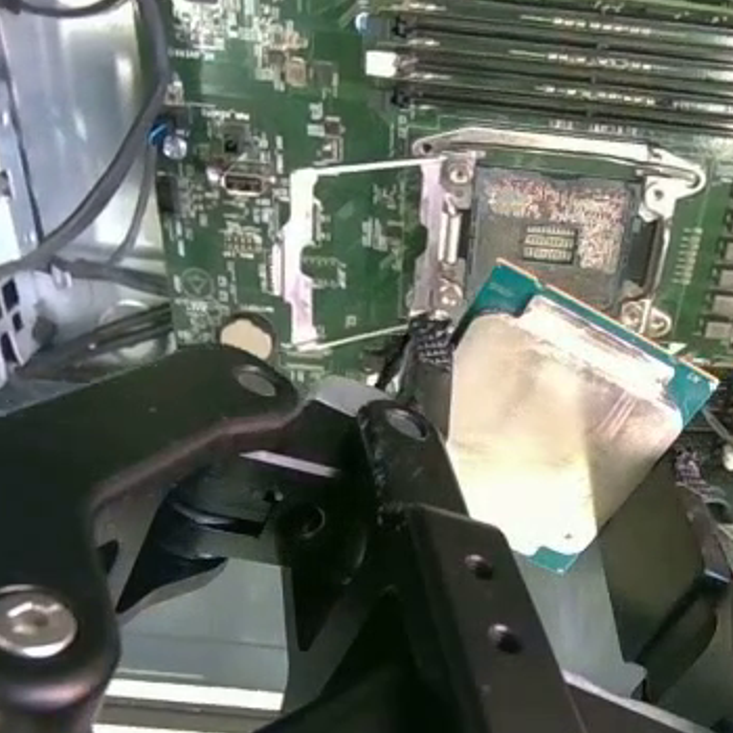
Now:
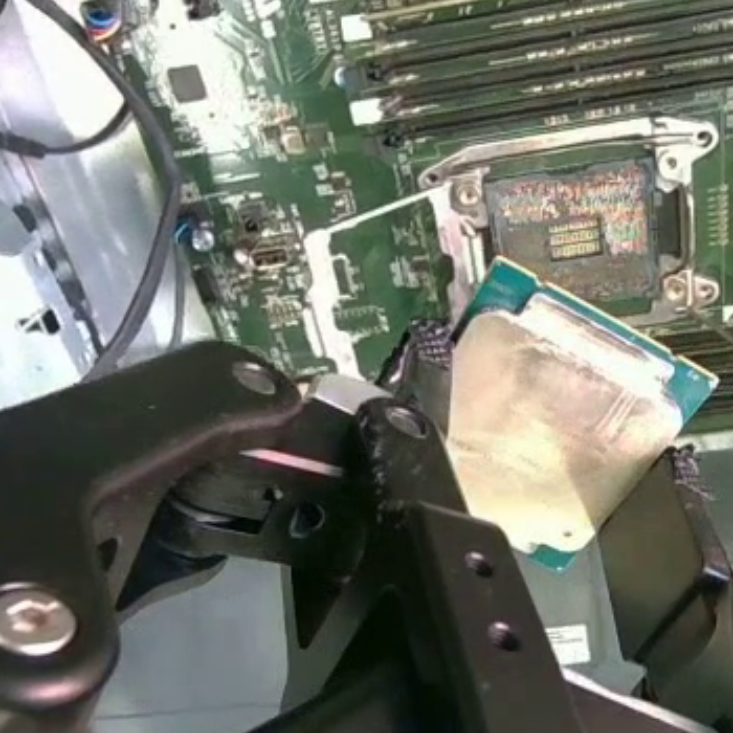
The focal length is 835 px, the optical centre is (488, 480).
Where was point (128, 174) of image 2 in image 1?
[108, 57]
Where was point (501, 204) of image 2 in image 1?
[488, 191]
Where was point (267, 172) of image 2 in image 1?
[260, 97]
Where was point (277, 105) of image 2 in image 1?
[288, 32]
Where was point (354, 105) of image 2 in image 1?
[371, 54]
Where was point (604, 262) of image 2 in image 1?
[571, 273]
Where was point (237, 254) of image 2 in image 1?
[209, 172]
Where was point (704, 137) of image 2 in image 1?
[693, 178]
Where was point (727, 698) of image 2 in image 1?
on the gripper
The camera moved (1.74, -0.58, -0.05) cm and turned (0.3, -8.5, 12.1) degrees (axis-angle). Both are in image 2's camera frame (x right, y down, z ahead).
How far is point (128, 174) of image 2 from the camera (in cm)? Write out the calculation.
Match in image 1: (108, 57)
Lens distortion: small
Corrected for the turn = (108, 57) rotated by (-0.3, 8.5, -12.1) degrees = (176, 158)
Shift in x = 176 - 128 = 48 px
Pixels from centre = 176 - 488 = -312 px
Depth = (focal length * move right - pixels from centre * move ahead) / shift = (835 * 1.74 - (-312) * (-0.05)) / 48 = (1452.9 - 15.6) / 48 = 1437.3 / 48 = 29.9 cm
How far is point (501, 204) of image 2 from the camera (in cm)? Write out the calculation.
Match in image 1: (488, 191)
Lens distortion: small
Corrected for the turn = (488, 191) rotated by (-0.3, 8.5, -12.1) degrees = (551, 188)
Shift in x = 551 - 501 = 50 px
Pixels from centre = 551 - 488 = 63 px
Depth = (focal length * move right - pixels from centre * move ahead) / shift = (835 * 1.74 - 63 * (-0.05)) / 50 = (1452.9 - (-3.15)) / 50 = 1456.05 / 50 = 29.1 cm
